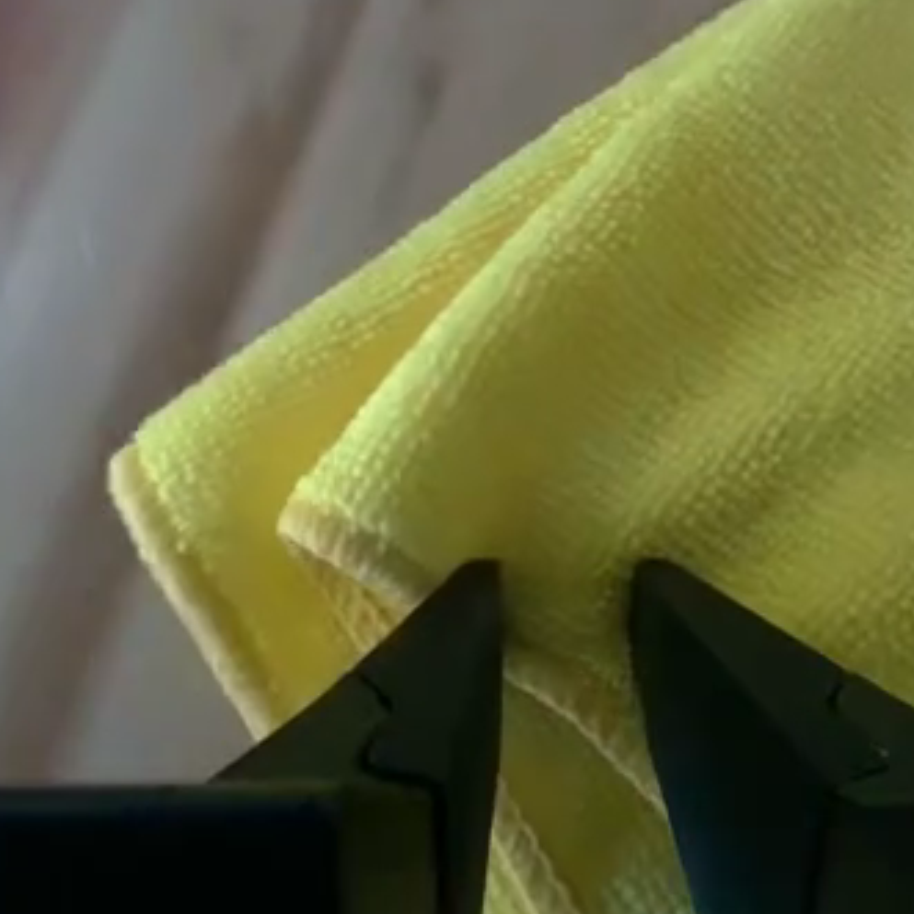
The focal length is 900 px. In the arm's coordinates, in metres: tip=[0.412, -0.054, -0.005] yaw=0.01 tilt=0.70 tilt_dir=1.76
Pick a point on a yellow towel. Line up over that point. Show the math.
Yellow towel: pixel (882, 332)
Spot straight below the gripper: (581, 605)
Offset right in the image ≈ 0.040 m
Offset up in the image ≈ 0.034 m
Image right, in the arm's axes = (cos(yaw), sin(yaw)) = (cos(0.01), sin(0.01)) = (1.000, 0.010)
Image up, in the arm's axes = (-sin(yaw), cos(yaw)) = (-0.010, 1.000)
Move = offset right × image right + offset up × image up = 0.040 × (1.000, 0.010) + 0.034 × (-0.010, 1.000) = (0.040, 0.034) m
Target = tip + move = (0.412, -0.054) + (0.040, 0.034) = (0.452, -0.020) m
Length of the move = √(0.040² + 0.034²) = 0.052 m
Lined up already (within 0.02 m)? 0.052 ≥ 0.02, so no
